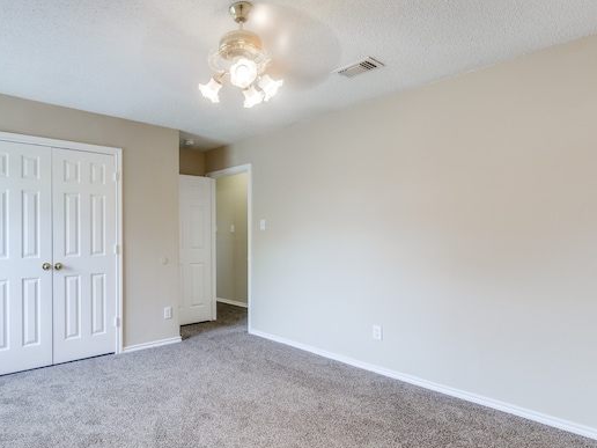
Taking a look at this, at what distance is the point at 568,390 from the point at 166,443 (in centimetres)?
250

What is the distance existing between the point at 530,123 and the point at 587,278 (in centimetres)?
105

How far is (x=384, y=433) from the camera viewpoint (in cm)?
229

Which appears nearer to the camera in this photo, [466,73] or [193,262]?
[466,73]

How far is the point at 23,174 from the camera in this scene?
310cm

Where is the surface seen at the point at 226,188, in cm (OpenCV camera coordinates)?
(-126, -61, 621)

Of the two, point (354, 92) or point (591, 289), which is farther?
point (354, 92)

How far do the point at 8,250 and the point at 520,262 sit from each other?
160 inches

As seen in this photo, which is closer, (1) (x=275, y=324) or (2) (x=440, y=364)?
(2) (x=440, y=364)

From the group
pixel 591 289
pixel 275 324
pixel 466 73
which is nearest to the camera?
pixel 591 289

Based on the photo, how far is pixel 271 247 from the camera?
14.1ft

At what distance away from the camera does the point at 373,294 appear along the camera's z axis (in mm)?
3350

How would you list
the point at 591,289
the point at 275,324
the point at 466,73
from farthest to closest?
the point at 275,324 → the point at 466,73 → the point at 591,289

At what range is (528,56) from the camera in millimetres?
2588

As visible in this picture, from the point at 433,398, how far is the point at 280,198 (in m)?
2.47

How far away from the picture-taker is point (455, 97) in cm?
292

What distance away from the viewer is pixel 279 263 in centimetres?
422

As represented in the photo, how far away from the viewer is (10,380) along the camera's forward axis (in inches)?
113

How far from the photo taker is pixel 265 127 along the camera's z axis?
418 cm

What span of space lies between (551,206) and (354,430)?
192 centimetres

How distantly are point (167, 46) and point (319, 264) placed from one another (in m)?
2.40

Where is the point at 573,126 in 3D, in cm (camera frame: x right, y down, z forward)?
(171, -61, 242)

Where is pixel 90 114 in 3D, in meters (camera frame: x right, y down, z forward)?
(-2.09, -1.10, 3.52)
